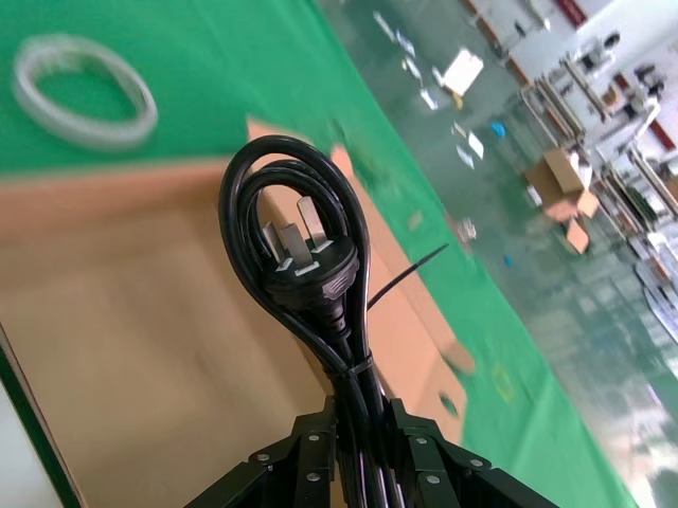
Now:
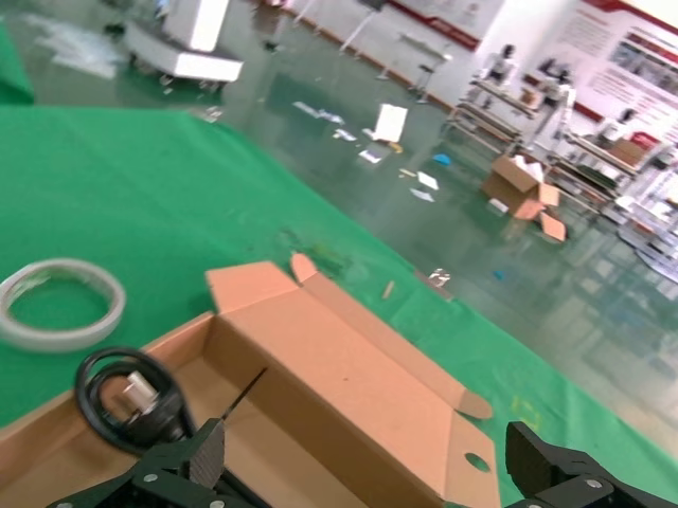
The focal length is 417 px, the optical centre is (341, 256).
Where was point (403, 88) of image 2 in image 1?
[487, 42]
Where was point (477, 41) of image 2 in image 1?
[584, 18]
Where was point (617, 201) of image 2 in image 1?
[648, 235]
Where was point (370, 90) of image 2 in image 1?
[454, 31]
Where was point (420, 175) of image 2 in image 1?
[470, 137]
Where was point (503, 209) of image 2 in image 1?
[537, 201]
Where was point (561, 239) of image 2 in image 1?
[580, 251]
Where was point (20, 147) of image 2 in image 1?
out of view
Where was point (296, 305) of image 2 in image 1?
hidden
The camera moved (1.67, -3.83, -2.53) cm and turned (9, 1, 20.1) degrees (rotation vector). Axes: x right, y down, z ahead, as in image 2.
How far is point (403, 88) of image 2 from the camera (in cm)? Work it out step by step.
Match in image 1: (487, 42)
Lens distortion: small
With the camera's turn undone = (487, 42) rotated by (-9, -1, -20.1) degrees = (404, 87)
Disparity in x = 404 − 403 = 1 px, too small to triangulate
Estimated depth ≈ 669.1 cm
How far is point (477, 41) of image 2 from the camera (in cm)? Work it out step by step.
Match in image 1: (584, 18)
Lens distortion: small
With the camera's turn undone = (584, 18) rotated by (-9, -1, -20.1) degrees = (478, 39)
Disparity in y = 39 − 41 = -2 px, too small to triangulate
Estimated depth ≈ 630.3 cm
